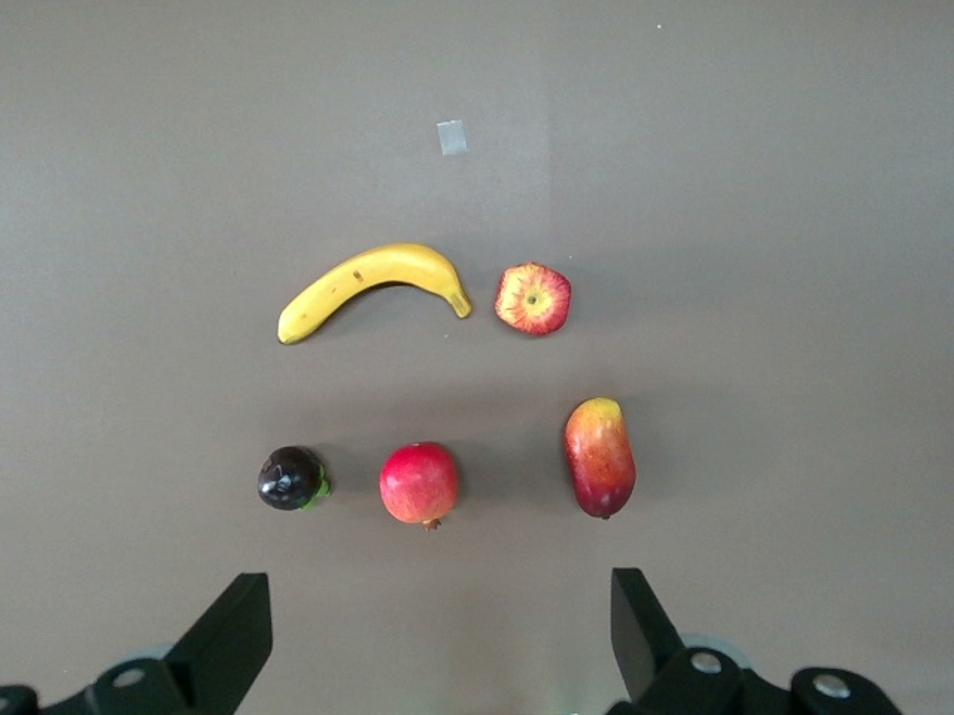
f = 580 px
Query: In a mirror-image copy of this photo, is the small dark fruit @ 292,480 to the right or left of the apple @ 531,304?
Result: right
Query: If a scanner moves across this frame left to right, which of the apple or the small dark fruit @ 292,480 gets scanned earlier?
Result: the small dark fruit
Query: If this photo were rotated 180 degrees, which would then sit nearer the top edge, the small dark fruit @ 292,480 or the banana?
Result: the small dark fruit
